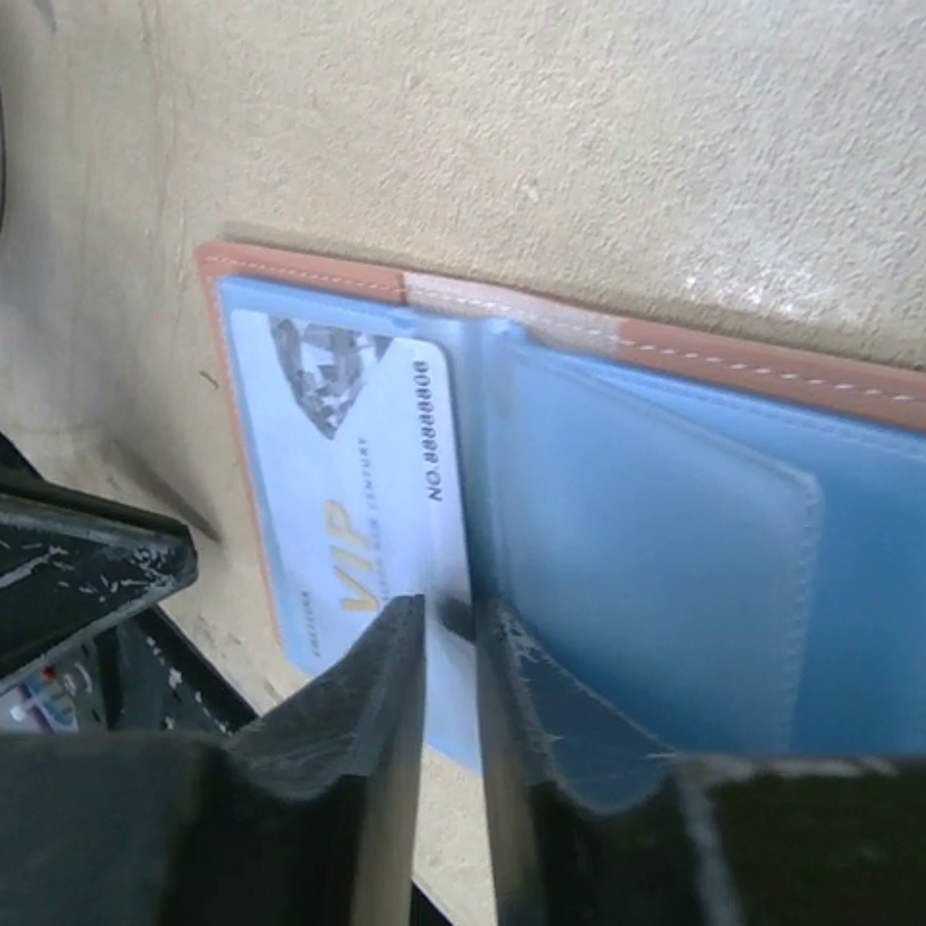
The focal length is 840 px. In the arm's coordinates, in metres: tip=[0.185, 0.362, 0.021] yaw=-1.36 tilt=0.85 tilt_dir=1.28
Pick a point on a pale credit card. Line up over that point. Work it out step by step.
Pale credit card: at (344, 390)
Spot straight below the gripper: (468, 611)
Offset right in the picture ≈ -0.030 m
Offset up in the picture ≈ 0.035 m
Picture right, in the arm's axes = (cos(yaw), sin(yaw)) = (cos(-1.36), sin(-1.36)) = (0.209, -0.978)
Picture up, in the arm's axes = (-sin(yaw), cos(yaw)) = (0.978, 0.209)
Move = offset right × picture right + offset up × picture up = -0.030 × (0.209, -0.978) + 0.035 × (0.978, 0.209) = (0.028, 0.037) m
New position = tip + move = (0.185, 0.362) + (0.028, 0.037) = (0.213, 0.399) m
Distance to move = √(0.028² + 0.037²) = 0.046 m
Lined up to begin with (within 0.02 m)? 0.046 ≥ 0.02, so no
